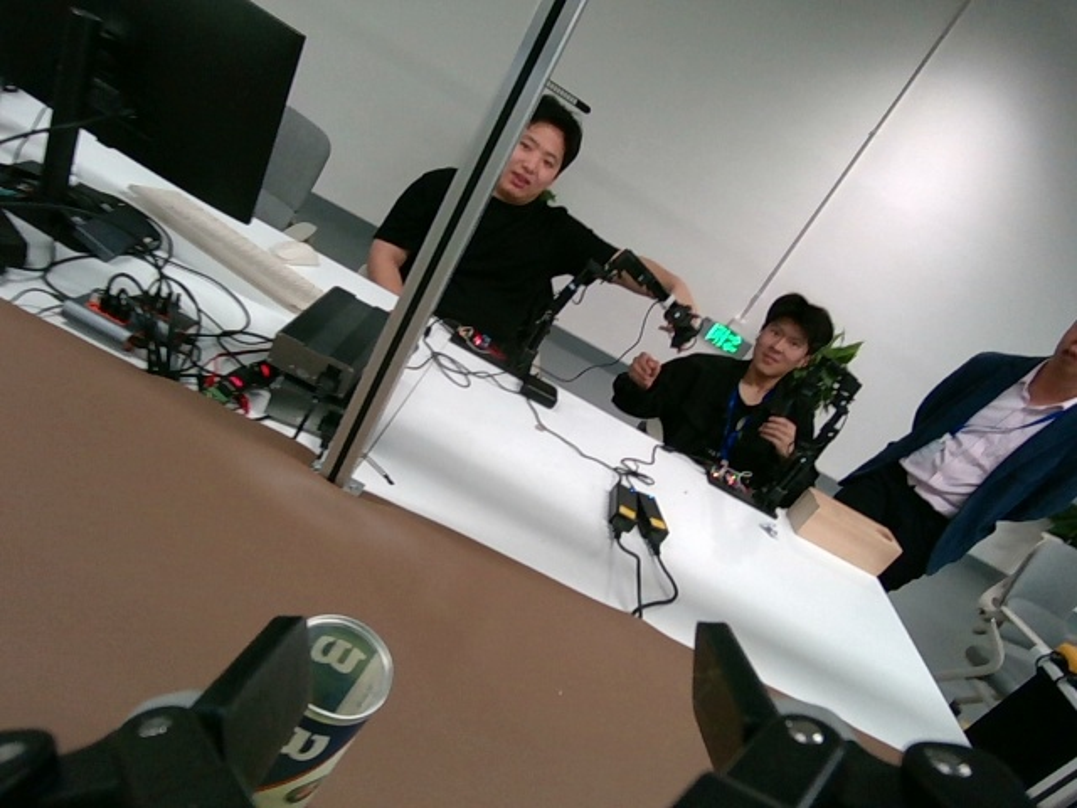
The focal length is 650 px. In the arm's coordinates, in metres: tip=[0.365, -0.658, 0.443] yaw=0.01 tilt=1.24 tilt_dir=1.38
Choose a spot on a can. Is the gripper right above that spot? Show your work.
Can: at (349, 655)
Going straight down, the gripper lands: below the picture
Offset right in the picture ≈ 0.002 m
Offset up in the picture ≈ 0.215 m
Picture right, in the arm's axes = (cos(yaw), sin(yaw)) = (cos(0.01), sin(0.01)) = (1.000, 0.010)
Picture up, in the arm's axes = (-sin(yaw), cos(yaw)) = (-0.010, 1.000)
Move = offset right × picture right + offset up × picture up = 0.002 × (1.000, 0.010) + 0.215 × (-0.010, 1.000) = (0.000, 0.215) m
Goal = tip + move = (0.365, -0.658) + (0.000, 0.215) = (0.365, -0.443) m
Distance to move = √(0.000² + 0.215²) = 0.215 m
Lined up (within 0.02 m)? 0.215 ≥ 0.02, so no
